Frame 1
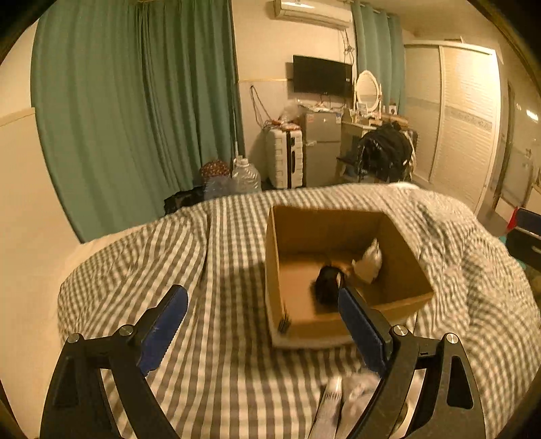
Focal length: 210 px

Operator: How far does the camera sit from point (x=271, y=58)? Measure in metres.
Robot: approx. 1.59 m
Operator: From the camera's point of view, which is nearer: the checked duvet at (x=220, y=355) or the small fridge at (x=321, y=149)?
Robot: the checked duvet
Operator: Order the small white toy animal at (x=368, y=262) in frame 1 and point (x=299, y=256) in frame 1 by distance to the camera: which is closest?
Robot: the small white toy animal at (x=368, y=262) in frame 1
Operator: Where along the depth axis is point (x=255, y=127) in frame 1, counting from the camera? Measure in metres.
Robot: approx. 2.01 m
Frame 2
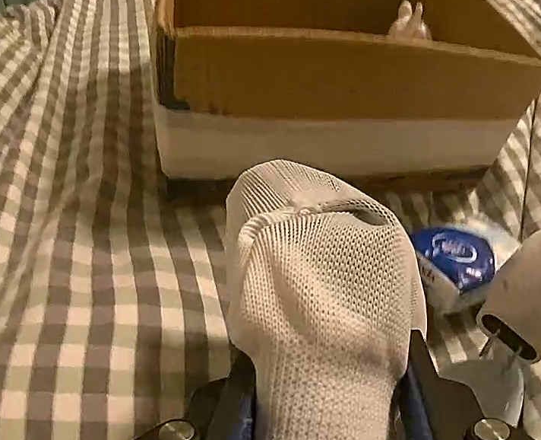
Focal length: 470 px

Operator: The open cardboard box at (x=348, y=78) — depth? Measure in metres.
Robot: approx. 0.21 m
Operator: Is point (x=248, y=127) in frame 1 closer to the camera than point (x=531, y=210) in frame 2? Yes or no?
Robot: no
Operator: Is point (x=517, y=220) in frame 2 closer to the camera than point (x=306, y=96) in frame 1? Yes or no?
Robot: yes
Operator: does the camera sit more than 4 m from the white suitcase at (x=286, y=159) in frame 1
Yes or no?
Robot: no
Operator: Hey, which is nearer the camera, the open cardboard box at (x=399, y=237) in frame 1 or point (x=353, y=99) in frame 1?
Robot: the open cardboard box at (x=399, y=237) in frame 1
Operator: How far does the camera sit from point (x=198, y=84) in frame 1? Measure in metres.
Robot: approx. 1.66 m
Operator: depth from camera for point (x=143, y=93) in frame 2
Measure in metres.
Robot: approx. 0.34 m
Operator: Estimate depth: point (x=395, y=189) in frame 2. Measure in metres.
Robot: approx. 0.29 m
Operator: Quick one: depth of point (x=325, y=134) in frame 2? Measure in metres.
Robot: approx. 0.23 m
